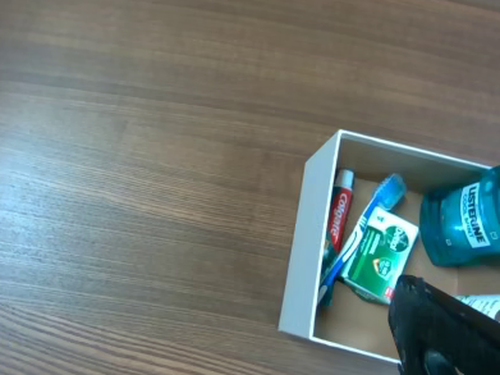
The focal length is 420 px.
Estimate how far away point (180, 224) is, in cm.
45.1
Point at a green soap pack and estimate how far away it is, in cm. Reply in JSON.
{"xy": [370, 273], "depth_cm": 41.4}
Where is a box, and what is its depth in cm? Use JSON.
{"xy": [351, 325], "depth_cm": 42.3}
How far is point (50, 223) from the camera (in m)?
0.444
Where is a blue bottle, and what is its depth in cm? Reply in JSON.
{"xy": [487, 218], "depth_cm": 36.0}
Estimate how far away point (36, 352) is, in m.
0.400
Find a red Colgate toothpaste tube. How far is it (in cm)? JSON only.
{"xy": [344, 178], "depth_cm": 45.8}
